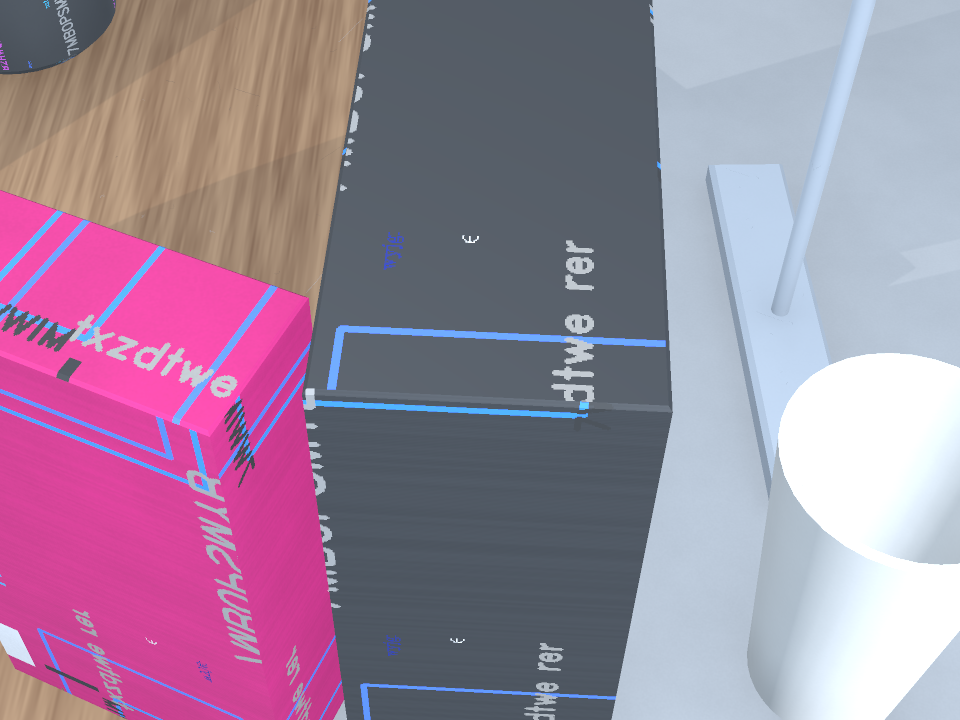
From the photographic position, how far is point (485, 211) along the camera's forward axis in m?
0.263

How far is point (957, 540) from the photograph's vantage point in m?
0.381

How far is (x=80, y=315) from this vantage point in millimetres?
279

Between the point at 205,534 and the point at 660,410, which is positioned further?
the point at 205,534

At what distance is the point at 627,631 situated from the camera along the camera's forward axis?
293mm

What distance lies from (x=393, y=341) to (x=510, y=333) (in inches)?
0.81

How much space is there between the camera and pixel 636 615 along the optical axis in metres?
0.435

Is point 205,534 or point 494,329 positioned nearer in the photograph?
point 494,329

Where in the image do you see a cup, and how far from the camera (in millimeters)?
[890,498], 395 millimeters

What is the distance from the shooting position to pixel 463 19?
30.1cm

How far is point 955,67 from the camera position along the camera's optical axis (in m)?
0.612

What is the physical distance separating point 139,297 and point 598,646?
0.122 metres

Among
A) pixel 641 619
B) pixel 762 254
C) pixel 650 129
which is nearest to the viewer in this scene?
pixel 650 129

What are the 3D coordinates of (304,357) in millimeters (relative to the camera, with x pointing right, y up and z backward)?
(-37, 1, -293)

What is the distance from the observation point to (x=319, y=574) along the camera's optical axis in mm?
350

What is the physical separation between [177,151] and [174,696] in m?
0.265

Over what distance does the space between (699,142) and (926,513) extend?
0.234 m

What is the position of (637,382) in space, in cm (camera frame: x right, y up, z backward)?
(2.7, -0.4, -23.7)
